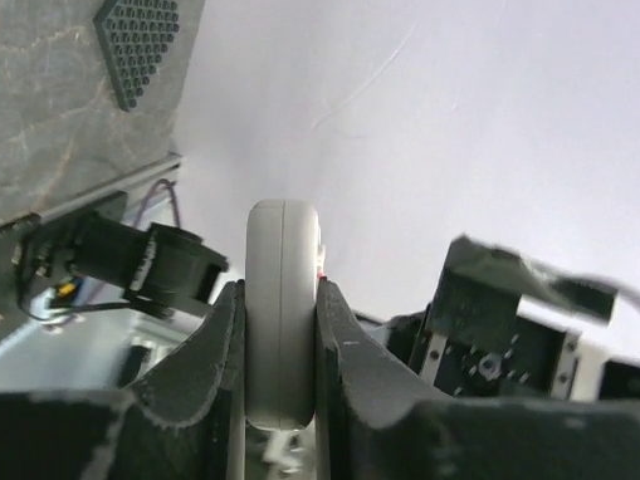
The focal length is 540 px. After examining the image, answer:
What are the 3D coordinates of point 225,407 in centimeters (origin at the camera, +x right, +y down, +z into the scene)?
(-1.3, 2.4, 7.7)

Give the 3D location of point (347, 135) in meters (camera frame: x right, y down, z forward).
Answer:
(0.040, -0.154, 0.795)

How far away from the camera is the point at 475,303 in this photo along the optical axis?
1.070 ft

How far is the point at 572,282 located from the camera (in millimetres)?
323

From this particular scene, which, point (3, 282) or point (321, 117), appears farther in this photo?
point (321, 117)

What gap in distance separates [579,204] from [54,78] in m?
0.701

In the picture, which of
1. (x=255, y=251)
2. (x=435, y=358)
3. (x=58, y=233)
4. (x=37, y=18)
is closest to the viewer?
(x=255, y=251)

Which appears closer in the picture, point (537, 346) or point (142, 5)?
point (537, 346)

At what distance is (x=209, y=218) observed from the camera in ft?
2.800

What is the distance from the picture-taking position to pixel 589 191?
0.789 m

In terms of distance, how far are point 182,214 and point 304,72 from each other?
0.965 ft

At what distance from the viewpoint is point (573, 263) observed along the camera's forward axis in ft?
2.697

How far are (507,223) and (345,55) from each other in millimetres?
340

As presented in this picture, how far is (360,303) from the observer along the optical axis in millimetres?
872

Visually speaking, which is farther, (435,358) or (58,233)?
(58,233)

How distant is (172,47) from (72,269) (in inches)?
11.53

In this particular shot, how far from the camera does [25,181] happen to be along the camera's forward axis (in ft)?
1.382

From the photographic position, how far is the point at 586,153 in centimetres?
77.4

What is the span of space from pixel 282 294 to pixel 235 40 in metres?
0.725

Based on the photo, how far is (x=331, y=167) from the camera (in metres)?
0.811

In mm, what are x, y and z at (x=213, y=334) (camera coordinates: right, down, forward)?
(-20, 18, 101)

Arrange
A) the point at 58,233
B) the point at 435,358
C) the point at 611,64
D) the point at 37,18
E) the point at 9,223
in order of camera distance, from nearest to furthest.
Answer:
the point at 435,358 → the point at 37,18 → the point at 9,223 → the point at 58,233 → the point at 611,64

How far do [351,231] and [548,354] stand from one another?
1.687 feet
